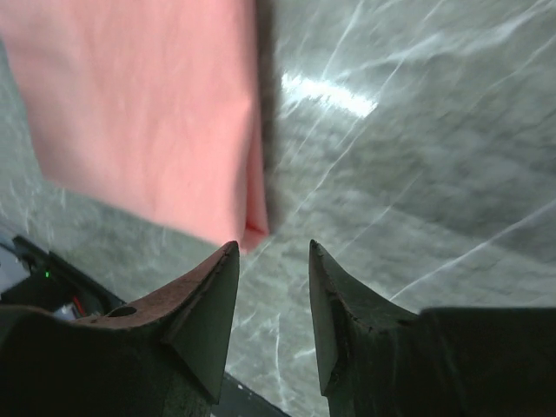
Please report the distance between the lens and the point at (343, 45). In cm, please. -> About 14.0 cm
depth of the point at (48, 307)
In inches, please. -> About 17.8 in
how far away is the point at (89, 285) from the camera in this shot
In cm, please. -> About 44.8 cm
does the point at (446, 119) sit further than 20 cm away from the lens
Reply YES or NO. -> NO
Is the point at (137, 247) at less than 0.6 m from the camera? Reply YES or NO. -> YES
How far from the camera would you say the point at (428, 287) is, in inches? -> About 7.0 in
